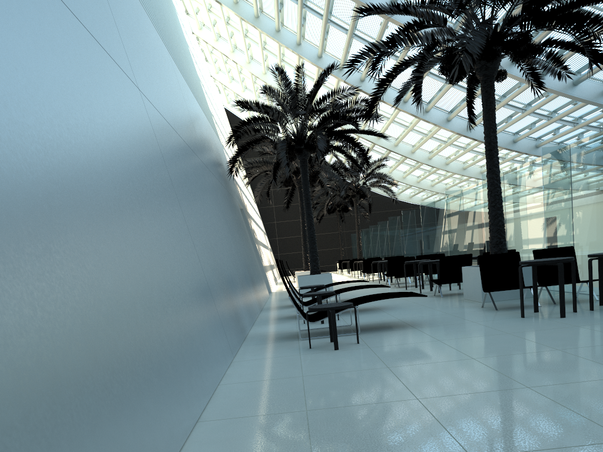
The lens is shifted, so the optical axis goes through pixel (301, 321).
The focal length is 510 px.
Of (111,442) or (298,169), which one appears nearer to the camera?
(111,442)

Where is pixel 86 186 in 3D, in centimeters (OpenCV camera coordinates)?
(-128, -80, 305)

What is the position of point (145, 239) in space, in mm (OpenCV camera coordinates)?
(-1212, -636, 3995)

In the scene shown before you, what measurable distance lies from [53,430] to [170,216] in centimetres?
370

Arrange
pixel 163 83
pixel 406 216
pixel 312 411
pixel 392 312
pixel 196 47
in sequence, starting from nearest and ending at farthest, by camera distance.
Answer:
pixel 312 411, pixel 163 83, pixel 392 312, pixel 406 216, pixel 196 47

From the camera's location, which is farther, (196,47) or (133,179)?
(196,47)

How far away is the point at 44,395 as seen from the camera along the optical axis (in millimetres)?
1883

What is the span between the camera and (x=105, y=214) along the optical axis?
324 centimetres

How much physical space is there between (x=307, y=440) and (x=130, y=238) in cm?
186

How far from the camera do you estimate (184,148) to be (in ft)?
26.3

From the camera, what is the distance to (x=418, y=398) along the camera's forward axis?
12.4ft

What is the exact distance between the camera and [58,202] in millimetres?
2581

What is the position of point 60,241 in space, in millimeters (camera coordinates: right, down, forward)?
(-1152, -386, 2458)

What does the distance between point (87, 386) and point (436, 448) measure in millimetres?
1817

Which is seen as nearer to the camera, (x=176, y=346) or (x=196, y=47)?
(x=176, y=346)

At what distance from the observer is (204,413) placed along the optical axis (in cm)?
397

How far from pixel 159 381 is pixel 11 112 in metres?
1.64

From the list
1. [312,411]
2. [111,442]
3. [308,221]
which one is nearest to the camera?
[111,442]

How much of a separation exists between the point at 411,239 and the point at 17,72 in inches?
745

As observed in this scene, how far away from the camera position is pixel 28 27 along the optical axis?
2.97m

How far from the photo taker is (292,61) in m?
23.4

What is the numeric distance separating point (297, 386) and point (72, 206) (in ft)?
7.98

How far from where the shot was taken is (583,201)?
349 inches
